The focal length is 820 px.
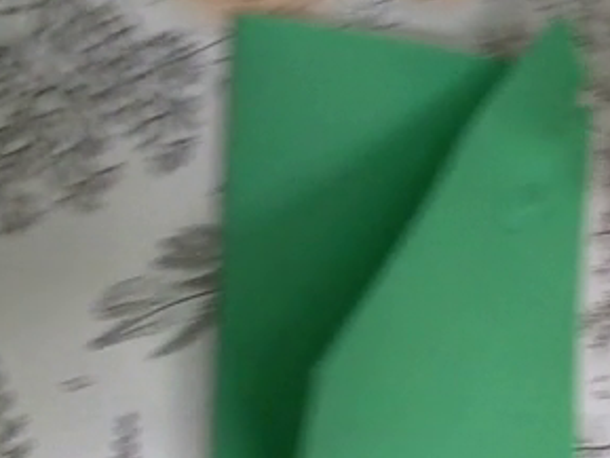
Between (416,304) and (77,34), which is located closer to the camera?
(77,34)

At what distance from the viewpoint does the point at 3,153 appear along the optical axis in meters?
0.125

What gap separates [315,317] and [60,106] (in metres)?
0.057

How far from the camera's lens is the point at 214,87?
143 millimetres

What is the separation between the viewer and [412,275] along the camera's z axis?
0.492ft

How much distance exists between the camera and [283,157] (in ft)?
0.485

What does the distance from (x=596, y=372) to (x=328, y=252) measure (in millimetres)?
85

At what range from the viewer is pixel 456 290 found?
0.524ft

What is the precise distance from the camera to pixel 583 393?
7.60 inches

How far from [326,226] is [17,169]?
0.176 ft

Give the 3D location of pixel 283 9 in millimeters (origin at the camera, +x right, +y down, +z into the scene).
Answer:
(-3, -39, 150)

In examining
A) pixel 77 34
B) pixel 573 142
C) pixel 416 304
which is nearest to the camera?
pixel 77 34

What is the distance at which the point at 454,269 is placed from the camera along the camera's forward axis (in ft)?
0.519

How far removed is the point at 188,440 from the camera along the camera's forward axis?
14.0 centimetres

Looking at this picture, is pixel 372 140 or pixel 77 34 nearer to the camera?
pixel 77 34

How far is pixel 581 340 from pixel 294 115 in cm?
9.3

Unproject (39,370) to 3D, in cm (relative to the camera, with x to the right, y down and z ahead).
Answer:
(-4.1, 2.2, 12.8)

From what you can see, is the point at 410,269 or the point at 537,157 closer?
the point at 410,269

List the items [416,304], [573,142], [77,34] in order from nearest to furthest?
1. [77,34]
2. [416,304]
3. [573,142]

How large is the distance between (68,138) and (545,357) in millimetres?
113

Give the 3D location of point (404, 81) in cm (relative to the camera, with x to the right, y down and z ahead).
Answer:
(1.9, -2.8, 15.9)

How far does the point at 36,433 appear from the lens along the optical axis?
5.01 inches
